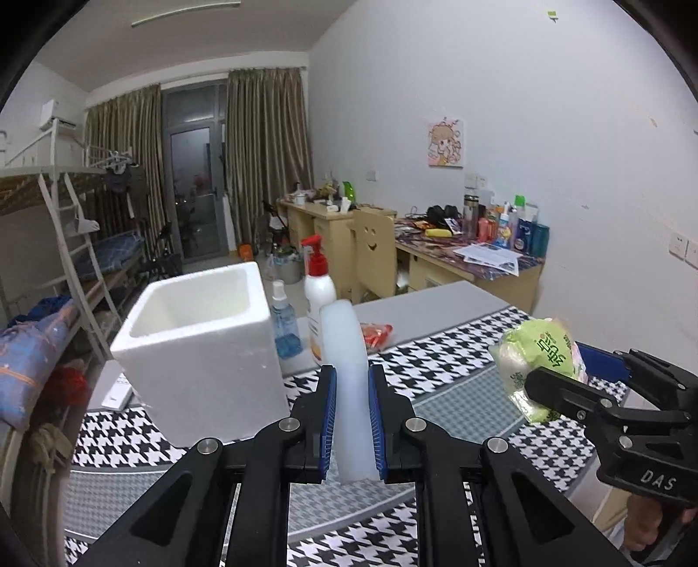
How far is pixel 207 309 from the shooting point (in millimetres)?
353

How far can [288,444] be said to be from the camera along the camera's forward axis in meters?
0.07

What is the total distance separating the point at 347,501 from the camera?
0.714ft

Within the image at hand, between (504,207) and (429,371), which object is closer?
(429,371)

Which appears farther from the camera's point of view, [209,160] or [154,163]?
[209,160]

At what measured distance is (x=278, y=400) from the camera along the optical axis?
277mm

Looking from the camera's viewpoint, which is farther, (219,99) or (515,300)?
(219,99)

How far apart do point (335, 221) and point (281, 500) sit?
1.84 metres

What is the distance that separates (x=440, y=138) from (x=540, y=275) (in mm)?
1001

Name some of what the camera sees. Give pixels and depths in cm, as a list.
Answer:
- pump bottle [319, 292]: 35.1 cm
- spray bottle [284, 322]: 40.7 cm

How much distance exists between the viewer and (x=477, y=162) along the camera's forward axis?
119.6 cm

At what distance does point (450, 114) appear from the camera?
1224 millimetres

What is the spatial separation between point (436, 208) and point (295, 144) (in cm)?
283.1

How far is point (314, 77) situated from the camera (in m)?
2.67

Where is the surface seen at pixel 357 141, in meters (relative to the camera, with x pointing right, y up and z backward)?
(0.067, 1.542, -2.220)

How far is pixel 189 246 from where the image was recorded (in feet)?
10.83

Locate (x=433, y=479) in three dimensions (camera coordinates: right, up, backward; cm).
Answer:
(2.1, -4.5, -5.6)

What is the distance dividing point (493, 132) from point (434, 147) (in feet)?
1.53
